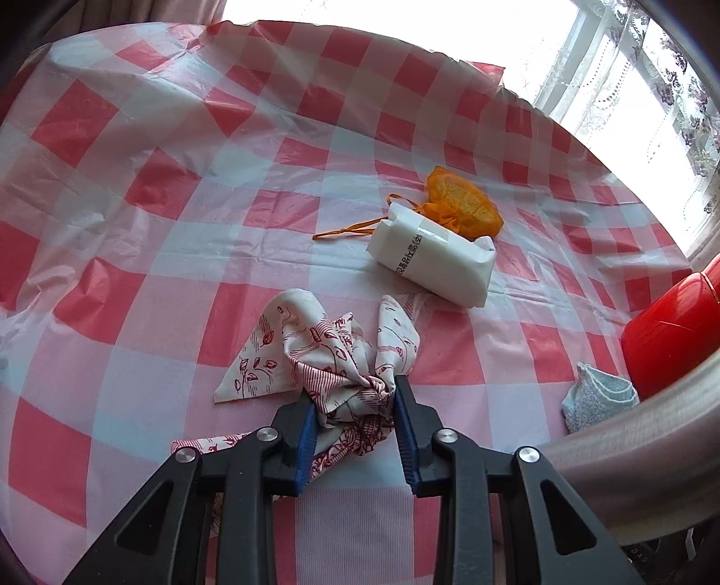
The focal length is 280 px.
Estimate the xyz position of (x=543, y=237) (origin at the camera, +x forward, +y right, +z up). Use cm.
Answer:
(31.5, 26.4, 10.3)

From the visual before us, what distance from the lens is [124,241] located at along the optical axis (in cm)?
14.2

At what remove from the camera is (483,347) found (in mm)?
174

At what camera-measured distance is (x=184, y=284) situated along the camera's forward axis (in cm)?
14.7

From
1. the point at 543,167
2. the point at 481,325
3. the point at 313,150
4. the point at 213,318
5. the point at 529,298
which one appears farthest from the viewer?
the point at 543,167

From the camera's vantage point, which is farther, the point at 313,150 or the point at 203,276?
the point at 313,150

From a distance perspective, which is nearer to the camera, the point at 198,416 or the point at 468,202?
the point at 198,416

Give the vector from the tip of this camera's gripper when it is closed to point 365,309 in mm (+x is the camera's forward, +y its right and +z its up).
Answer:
(38, 7, 35)

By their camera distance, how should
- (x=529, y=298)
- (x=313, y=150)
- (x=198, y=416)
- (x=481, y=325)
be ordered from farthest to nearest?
1. (x=313, y=150)
2. (x=529, y=298)
3. (x=481, y=325)
4. (x=198, y=416)

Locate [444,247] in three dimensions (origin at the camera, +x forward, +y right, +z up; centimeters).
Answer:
(16.6, 5.6, 4.0)

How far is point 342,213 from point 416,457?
0.640 ft

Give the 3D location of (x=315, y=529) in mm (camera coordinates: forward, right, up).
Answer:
(94, -17, -96)

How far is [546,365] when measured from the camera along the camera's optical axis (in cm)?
18.0

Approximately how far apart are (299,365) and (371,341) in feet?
0.201

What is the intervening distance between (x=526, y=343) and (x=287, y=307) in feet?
0.589

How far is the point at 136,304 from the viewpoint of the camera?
13.0 cm

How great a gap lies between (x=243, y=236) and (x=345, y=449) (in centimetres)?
15.3

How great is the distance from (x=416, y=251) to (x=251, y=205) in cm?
13.5

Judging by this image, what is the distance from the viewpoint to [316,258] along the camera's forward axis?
0.184 m

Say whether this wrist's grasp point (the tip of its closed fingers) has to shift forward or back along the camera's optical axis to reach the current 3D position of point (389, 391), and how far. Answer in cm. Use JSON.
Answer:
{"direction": "back", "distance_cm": 2.6}

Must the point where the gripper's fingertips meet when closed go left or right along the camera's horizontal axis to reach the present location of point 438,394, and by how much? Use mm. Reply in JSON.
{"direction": "right", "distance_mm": 47}

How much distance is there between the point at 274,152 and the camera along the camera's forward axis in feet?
0.824

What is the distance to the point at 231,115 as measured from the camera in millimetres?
201

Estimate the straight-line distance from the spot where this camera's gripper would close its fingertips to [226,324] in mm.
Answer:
76

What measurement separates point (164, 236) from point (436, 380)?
0.683 feet

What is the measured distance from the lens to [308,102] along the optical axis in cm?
28.2
